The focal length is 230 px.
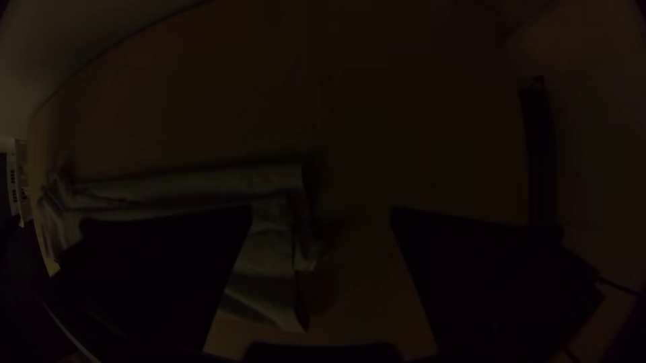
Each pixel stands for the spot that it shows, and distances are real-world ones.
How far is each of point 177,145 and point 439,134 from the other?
10.88 inches

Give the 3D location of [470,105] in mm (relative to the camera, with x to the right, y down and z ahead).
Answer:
(163, -53, 213)

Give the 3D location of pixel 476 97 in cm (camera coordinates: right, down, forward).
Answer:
(17.4, -6.4, 21.3)

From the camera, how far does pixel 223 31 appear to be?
0.723ft

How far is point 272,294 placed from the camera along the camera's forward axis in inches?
7.87

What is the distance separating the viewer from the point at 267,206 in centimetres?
20.2

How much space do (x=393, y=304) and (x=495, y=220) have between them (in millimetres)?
155

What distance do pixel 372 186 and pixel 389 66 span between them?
4.76 inches

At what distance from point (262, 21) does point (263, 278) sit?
10.82 inches

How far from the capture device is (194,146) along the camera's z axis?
0.217m

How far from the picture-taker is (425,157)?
213 mm

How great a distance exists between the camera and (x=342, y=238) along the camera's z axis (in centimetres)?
21.2

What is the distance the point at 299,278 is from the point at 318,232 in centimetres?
5.6

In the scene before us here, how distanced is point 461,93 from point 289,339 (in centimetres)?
35.0

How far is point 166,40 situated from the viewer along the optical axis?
0.222m

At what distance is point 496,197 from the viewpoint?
8.28 inches

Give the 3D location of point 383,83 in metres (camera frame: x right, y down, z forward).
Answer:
(0.060, -0.069, 0.215)

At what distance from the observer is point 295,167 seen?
0.677 feet
